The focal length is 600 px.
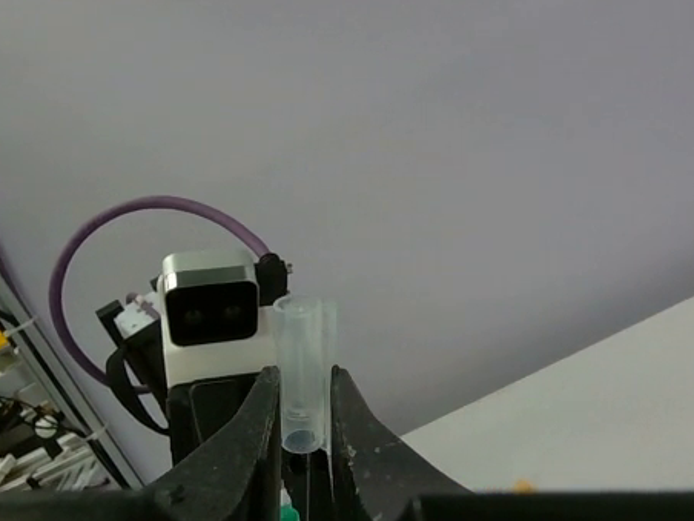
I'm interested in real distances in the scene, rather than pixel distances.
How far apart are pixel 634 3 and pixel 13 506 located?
0.881 metres

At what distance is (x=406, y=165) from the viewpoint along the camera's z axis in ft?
2.536

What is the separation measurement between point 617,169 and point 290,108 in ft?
1.418

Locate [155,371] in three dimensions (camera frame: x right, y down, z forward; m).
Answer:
(-0.109, 0.063, 0.333)

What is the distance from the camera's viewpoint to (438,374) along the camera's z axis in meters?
0.842

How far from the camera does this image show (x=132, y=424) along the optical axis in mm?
790

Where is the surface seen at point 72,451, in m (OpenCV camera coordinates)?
(-0.579, 0.402, 1.211)

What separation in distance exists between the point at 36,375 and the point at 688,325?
2.695ft

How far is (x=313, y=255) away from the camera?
0.784 meters

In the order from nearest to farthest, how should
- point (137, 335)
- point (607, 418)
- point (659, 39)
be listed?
point (137, 335) < point (607, 418) < point (659, 39)

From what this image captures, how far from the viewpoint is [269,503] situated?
0.299 ft

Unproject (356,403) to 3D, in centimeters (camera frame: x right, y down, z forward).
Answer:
(0.2, 2.9, 11.8)

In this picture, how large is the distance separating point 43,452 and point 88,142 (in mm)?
881

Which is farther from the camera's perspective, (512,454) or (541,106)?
(541,106)

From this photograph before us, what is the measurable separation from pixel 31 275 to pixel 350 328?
42.0 cm

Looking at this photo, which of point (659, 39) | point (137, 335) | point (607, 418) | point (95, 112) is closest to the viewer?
point (137, 335)

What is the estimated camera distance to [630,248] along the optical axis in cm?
83.4

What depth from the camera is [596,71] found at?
777 millimetres

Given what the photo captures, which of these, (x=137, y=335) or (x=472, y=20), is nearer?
(x=137, y=335)

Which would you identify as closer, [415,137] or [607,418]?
[607,418]

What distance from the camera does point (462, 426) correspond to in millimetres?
750

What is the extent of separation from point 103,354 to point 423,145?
0.498 meters

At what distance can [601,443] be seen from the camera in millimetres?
619
